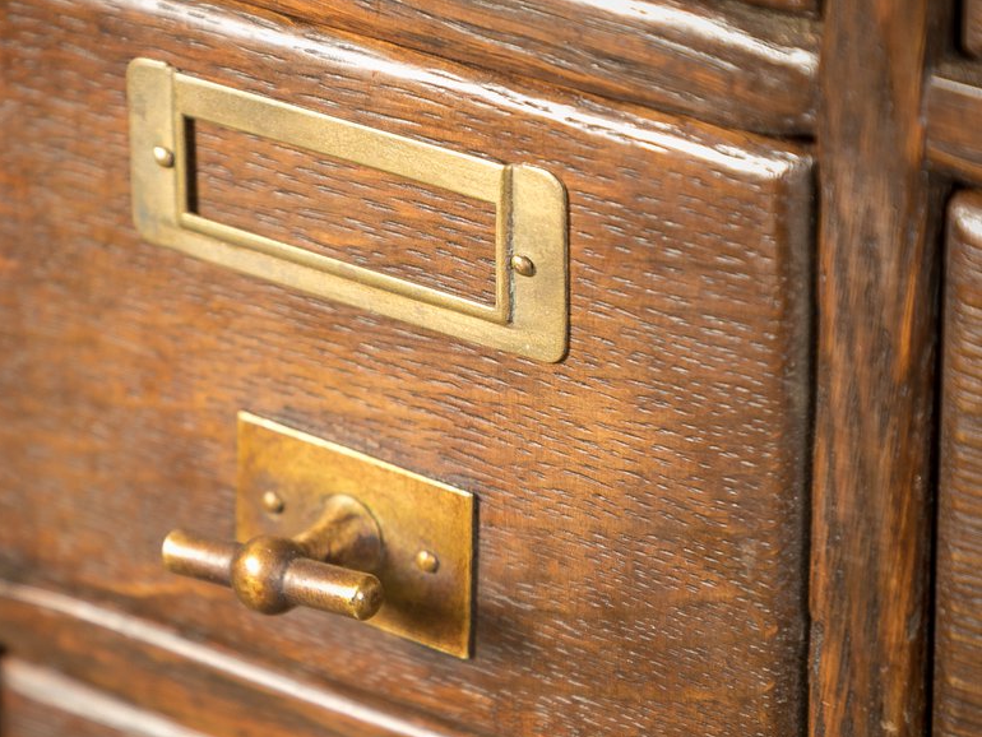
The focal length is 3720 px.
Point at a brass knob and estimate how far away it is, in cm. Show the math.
Position in the image: (293, 564)
Opposite edges: (163, 564), (378, 564)
Apparent span = 378 − 163 = 215 px
Real span ≈ 3.2 cm
Distance from the camera = focal length × real span / apparent span = 3720 × 3.2 / 215 = 55.4 cm
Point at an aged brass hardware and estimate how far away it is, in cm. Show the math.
Position in the image: (365, 147)
Opposite edges: (131, 131), (568, 296)
Apparent span = √((568 − 131)² + (296 − 131)²) = 467 px
Real span ≈ 7.0 cm
Distance from the camera = focal length × real span / apparent span = 3720 × 7.0 / 467 = 55.8 cm
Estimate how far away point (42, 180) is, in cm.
60.3
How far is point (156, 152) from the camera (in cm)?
58.2
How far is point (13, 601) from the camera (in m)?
0.638
